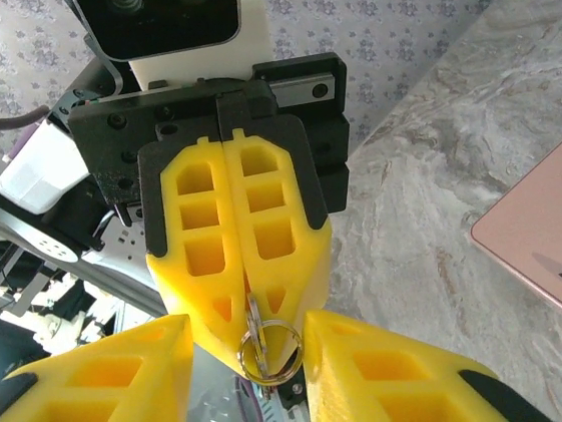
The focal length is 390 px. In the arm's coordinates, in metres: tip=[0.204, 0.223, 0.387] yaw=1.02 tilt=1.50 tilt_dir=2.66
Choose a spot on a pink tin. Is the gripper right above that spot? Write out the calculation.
Pink tin: pixel (527, 242)
Going straight down, the gripper lands at: (247, 329)
Error right in the image ≈ 0.074 m
Error up in the image ≈ 0.202 m
Image right, in the arm's axes = (cos(yaw), sin(yaw)) = (cos(1.02), sin(1.02)) = (0.523, 0.852)
Image up, in the arm's axes = (-sin(yaw), cos(yaw)) = (-0.852, 0.523)
Move = error right · image right + error up · image up = 0.074 · (0.523, 0.852) + 0.202 · (-0.852, 0.523) = (-0.133, 0.169) m
New position = tip + move = (0.204, 0.223) + (-0.133, 0.169) = (0.071, 0.392) m
Distance to move = √((-0.133)² + 0.169²) = 0.215 m
Lined up (within 0.02 m)? 0.215 ≥ 0.02, so no
